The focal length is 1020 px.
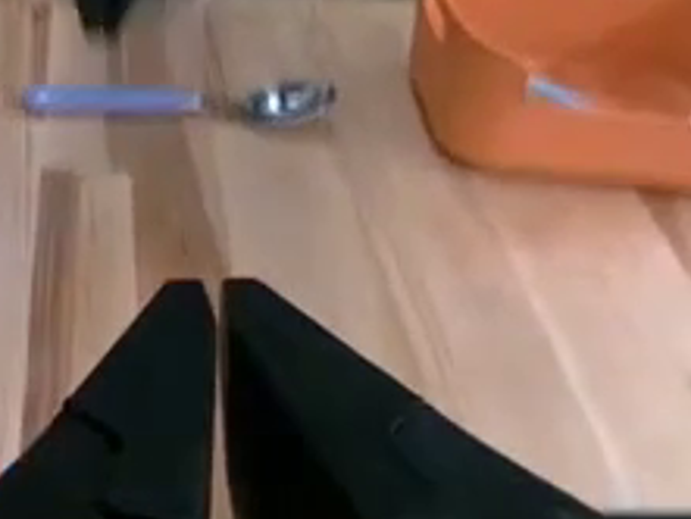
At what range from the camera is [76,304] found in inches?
16.07

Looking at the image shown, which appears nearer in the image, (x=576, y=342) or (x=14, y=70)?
(x=576, y=342)

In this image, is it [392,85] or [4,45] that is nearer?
[4,45]

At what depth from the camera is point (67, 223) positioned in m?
0.444

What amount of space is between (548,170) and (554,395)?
0.148 meters

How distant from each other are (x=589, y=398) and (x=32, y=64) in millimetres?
321

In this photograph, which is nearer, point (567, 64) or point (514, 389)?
point (514, 389)

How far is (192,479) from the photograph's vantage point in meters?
0.065

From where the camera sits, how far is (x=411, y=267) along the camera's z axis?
18.99 inches

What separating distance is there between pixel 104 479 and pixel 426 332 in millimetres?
390

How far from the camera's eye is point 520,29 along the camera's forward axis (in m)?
0.637

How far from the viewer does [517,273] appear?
1.633 ft

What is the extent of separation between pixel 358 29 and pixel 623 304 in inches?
9.64

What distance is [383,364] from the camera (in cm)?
43.1

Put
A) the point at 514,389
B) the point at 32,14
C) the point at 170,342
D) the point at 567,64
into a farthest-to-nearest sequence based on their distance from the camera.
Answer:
the point at 567,64 > the point at 32,14 > the point at 514,389 > the point at 170,342

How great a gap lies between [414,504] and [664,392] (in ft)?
1.372

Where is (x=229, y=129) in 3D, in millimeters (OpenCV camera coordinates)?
(-61, -68, 530)

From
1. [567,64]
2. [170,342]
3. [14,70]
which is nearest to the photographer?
[170,342]

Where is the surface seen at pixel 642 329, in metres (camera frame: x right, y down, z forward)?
(0.125, 0.029, 0.489)

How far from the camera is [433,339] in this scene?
0.450 m

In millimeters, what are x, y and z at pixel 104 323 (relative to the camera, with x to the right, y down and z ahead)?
(-97, 26, 405)

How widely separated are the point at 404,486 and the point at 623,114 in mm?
488

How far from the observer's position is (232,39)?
1.972 feet
